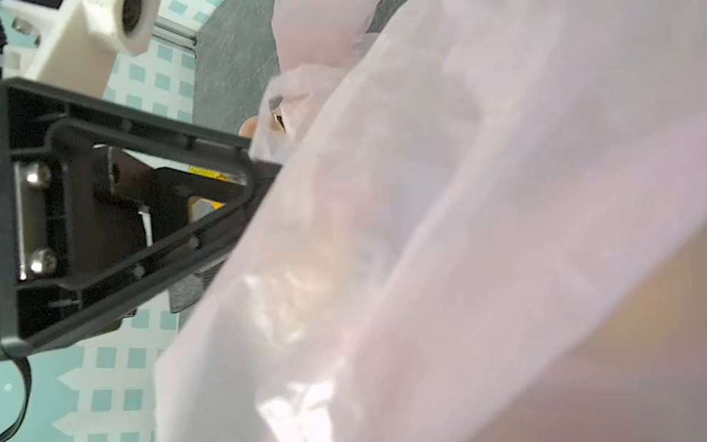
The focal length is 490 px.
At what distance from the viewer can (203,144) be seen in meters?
0.131

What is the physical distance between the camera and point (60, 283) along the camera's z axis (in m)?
0.116

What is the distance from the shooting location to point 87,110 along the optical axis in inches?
4.77

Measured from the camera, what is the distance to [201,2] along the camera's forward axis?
2.760ft

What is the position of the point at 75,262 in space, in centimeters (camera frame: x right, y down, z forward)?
(-7.6, 1.1, 12.2)

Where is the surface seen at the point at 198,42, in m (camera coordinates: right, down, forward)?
(-0.290, -0.309, 0.855)

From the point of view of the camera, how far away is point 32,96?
0.118 meters

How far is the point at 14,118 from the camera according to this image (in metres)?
0.117

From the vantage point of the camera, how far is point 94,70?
0.181 meters

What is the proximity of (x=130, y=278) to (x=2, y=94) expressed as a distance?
58 mm

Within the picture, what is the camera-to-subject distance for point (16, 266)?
0.114 metres

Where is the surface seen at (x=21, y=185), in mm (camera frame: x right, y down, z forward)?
(-89, -9, 117)

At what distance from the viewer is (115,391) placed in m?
0.726
